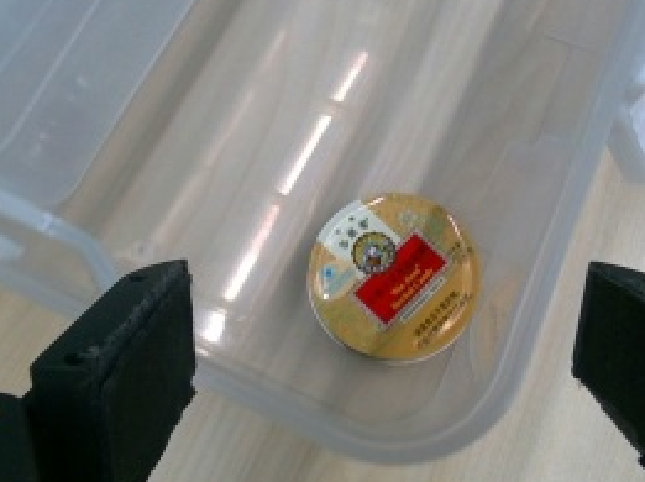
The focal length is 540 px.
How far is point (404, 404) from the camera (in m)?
0.228
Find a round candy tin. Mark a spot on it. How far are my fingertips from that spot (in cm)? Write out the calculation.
Where the fingertips would meet: pixel (387, 290), depth ≈ 11.2 cm
Round candy tin: pixel (394, 265), depth ≈ 21.8 cm
Ahead = object depth - fingertip depth = 21.8 - 11.2 = 10.6 cm
Right of the fingertips ≈ 1.3 cm
Down from the fingertips ≈ -0.4 cm
Total distance = sqrt(ahead^2 + right^2 + down^2) = sqrt(10.6^2 + 1.3^2 + (-0.4)^2) = 10.7 cm
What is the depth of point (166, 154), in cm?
26.8
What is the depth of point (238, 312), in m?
0.243
